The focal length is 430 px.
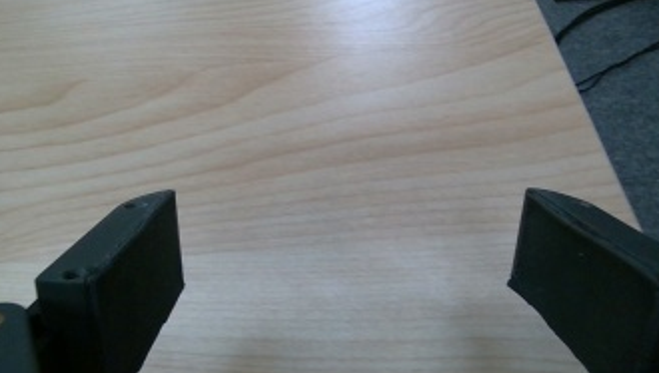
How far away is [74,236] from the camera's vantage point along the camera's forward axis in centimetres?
14.6

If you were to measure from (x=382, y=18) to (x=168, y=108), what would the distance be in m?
0.103

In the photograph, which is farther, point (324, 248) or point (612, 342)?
point (324, 248)

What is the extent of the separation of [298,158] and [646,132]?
1310 millimetres

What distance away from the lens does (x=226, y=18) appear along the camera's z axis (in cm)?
20.6

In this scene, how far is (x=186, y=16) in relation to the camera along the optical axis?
0.687ft

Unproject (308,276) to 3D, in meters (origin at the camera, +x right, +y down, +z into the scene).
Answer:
(-0.007, 0.028, 0.135)

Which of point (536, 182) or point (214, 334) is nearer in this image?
point (214, 334)

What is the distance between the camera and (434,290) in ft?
0.430

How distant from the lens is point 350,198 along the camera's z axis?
14.9 cm

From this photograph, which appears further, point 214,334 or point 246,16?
point 246,16

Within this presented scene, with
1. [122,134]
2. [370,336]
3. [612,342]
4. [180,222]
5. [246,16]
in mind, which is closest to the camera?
[612,342]

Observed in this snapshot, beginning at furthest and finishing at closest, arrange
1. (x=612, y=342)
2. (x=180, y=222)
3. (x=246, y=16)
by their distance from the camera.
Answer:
(x=246, y=16) > (x=180, y=222) > (x=612, y=342)

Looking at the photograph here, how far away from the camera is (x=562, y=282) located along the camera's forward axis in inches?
3.28

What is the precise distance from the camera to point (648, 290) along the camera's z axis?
0.213 ft

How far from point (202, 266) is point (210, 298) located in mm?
11

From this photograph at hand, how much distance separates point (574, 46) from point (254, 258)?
1494 millimetres

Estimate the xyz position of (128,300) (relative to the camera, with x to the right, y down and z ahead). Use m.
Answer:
(-0.034, 0.020, 0.073)

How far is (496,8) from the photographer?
0.650 feet

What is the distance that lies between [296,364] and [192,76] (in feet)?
0.418

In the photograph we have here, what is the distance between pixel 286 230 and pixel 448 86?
0.087m

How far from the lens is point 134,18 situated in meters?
0.212

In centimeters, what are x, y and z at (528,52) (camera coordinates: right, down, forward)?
(8.2, -5.5, 18.2)
